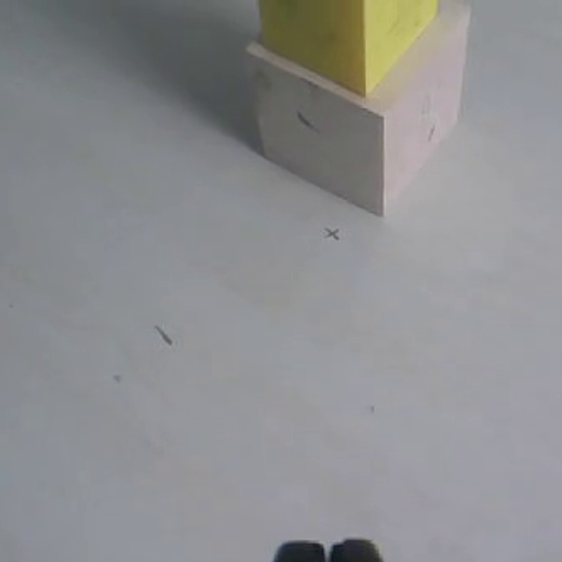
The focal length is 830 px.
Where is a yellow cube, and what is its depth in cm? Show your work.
Position in the image: (344, 39)
Endpoints: (266, 46), (408, 46)
Span in pixels = 408 - 266 = 142 px
Actual span ≈ 6.8 cm
Distance = focal length × actual span / span in pixels = 830 × 6.8 / 142 = 39.7 cm
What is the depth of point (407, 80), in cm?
39.2
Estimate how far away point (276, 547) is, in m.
0.383
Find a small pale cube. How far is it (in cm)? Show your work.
Position in the image: (359, 146)
Endpoints: (261, 141), (459, 98)
Span in pixels = √((459 - 261)² + (141 - 98)²) = 203 px
Actual span ≈ 11.1 cm
Distance = focal length × actual span / span in pixels = 830 × 11.1 / 203 = 45.4 cm
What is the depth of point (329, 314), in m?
0.434
